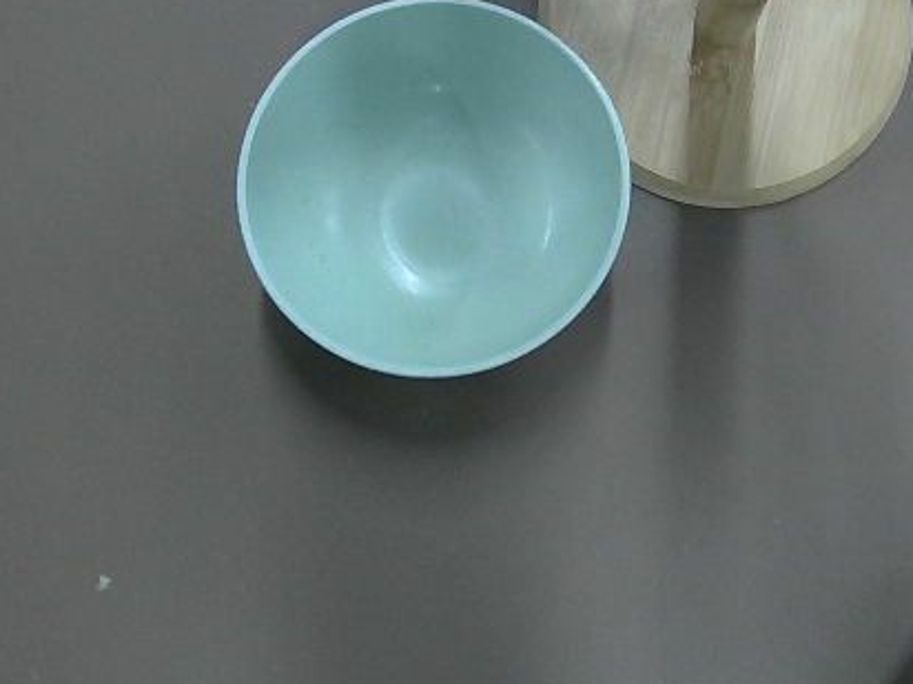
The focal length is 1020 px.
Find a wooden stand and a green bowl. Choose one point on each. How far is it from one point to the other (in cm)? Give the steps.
Wooden stand: pixel (739, 32), depth ~ 38.5 cm
Green bowl: pixel (433, 184), depth ~ 39.6 cm
Offset across the image ~ 12.9 cm
Depth offset = 39.6 - 38.5 = 1.1 cm
Total distance = sqrt(offset across the image**2 + depth offset**2) = sqrt(12.9**2 + 1.1**2) = 12.9 cm
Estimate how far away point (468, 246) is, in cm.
39.3
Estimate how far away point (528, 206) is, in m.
0.390
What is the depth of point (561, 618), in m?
0.380
